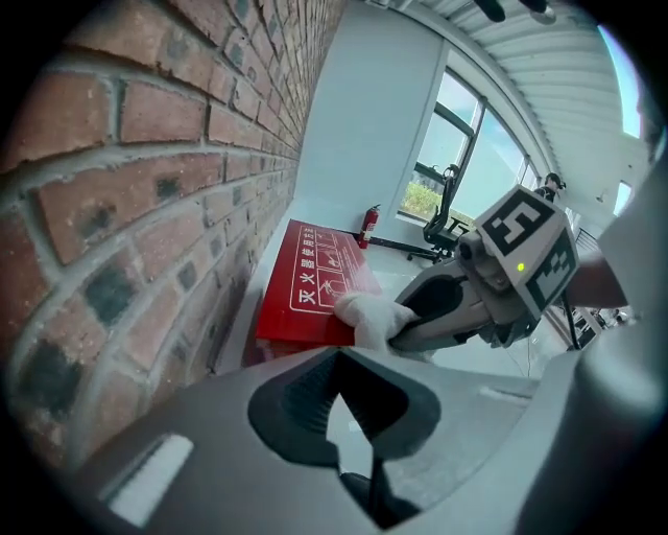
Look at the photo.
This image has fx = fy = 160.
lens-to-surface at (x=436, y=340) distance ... 5 in
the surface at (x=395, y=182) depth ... 58 in
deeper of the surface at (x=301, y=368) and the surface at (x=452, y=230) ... the surface at (x=452, y=230)
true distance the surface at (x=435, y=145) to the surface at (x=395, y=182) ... 35 in
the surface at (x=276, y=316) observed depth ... 6 in
